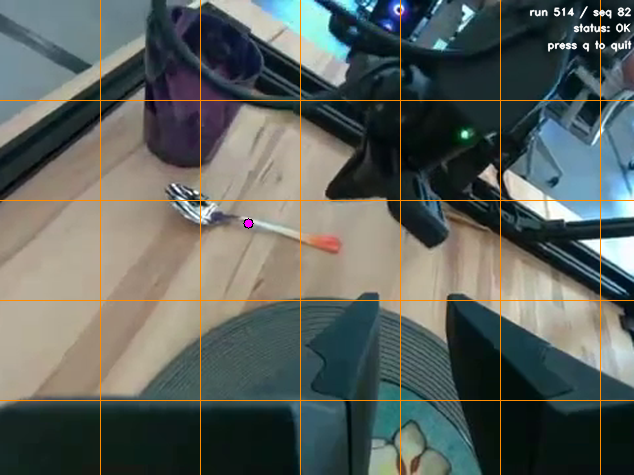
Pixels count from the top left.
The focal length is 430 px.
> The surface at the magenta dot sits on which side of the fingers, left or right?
Left
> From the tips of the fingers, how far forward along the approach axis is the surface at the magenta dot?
0.287 m
